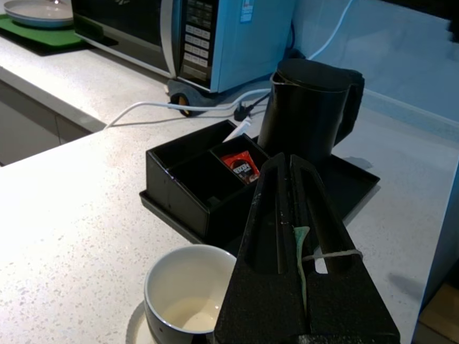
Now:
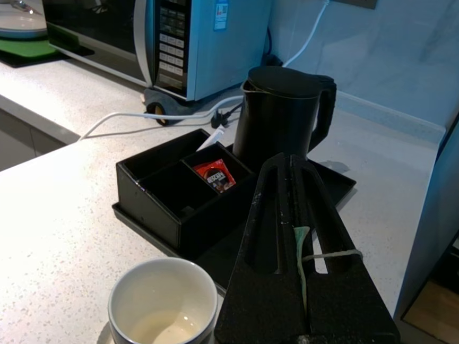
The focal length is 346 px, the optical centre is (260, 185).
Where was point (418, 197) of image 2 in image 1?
[442, 196]
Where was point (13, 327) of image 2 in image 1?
[46, 307]
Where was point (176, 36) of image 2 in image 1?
[203, 28]
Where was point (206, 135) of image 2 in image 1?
[233, 126]
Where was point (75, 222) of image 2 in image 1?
[103, 208]
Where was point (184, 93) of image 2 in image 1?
[208, 85]
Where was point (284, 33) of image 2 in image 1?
[308, 27]
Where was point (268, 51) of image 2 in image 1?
[291, 45]
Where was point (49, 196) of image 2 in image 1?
[78, 182]
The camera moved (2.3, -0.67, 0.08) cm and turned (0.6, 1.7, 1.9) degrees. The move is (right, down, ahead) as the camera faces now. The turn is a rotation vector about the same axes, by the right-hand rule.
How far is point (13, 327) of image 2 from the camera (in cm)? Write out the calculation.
In image 1: (46, 307)
Lens distortion: too large to triangulate
Depth by eye ≈ 34.9 cm
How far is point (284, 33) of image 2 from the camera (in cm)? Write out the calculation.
In image 1: (308, 27)
Lens distortion: small
Corrected for the turn = (308, 27) rotated by (-0.6, -1.7, -1.9) degrees = (292, 31)
Disparity in x = 292 − 284 = 8 px, too small to triangulate
Depth by eye ≈ 95.7 cm
